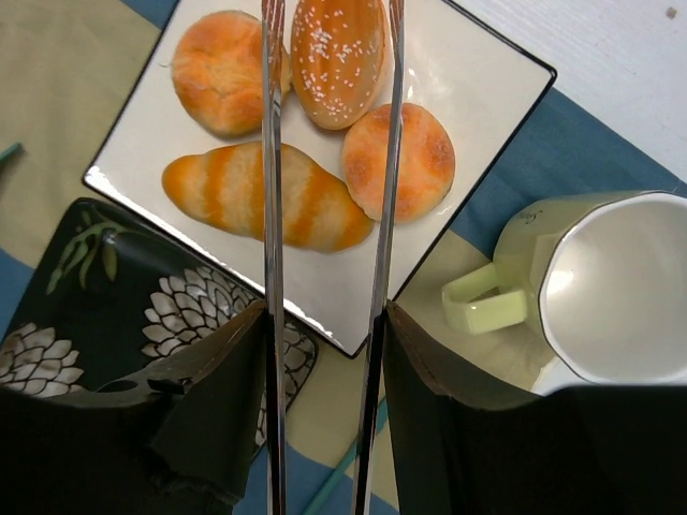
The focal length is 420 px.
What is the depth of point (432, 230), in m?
0.269
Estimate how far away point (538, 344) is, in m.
0.288
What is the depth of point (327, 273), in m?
0.280
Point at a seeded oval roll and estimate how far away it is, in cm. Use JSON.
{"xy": [335, 54], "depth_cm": 21.3}
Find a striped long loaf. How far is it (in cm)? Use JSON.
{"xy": [240, 191], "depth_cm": 24.2}
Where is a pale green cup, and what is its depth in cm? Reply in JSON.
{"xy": [612, 290], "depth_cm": 24.1}
